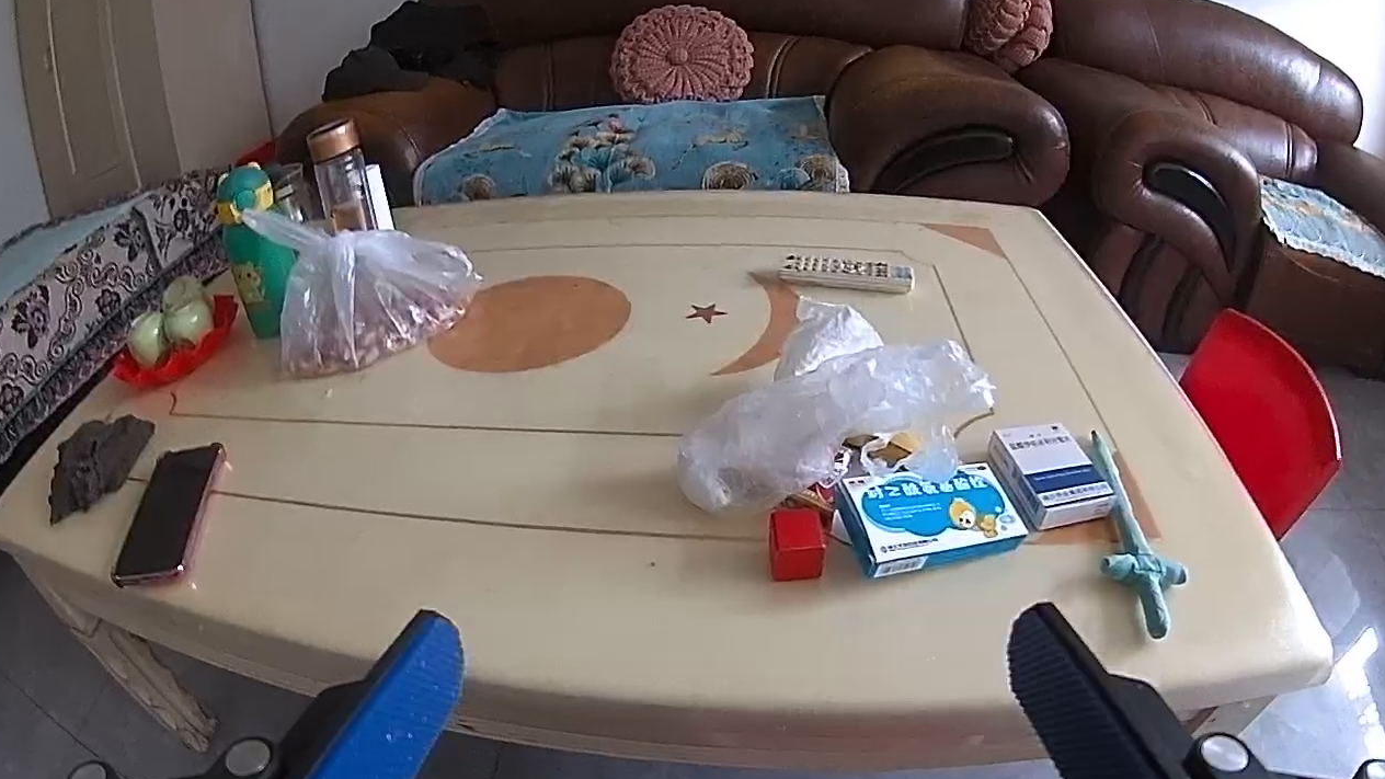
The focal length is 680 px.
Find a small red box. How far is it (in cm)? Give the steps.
Position in the image: (796, 531)
Edges: (797, 507), (797, 579)
Apparent size = 579 - 507 = 72 px
True size ≈ 4.2 cm
Distance from the camera = focal length * true size / apparent size = 680 * 4.2 / 72 = 39.7 cm
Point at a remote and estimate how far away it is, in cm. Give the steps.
Position in the image: (857, 274)
Edges: (781, 266), (912, 279)
Apparent size = sqrt((912 - 781)^2 + (279 - 266)^2) = 132 px
True size ≈ 13.9 cm
Distance from the camera = focal length * true size / apparent size = 680 * 13.9 / 132 = 71.6 cm
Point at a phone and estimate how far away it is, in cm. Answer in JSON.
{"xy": [163, 531], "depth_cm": 38.5}
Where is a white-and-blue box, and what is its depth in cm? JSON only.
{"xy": [905, 520], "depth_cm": 38.4}
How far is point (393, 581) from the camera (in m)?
0.39
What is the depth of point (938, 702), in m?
0.33
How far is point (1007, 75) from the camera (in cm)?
150.0
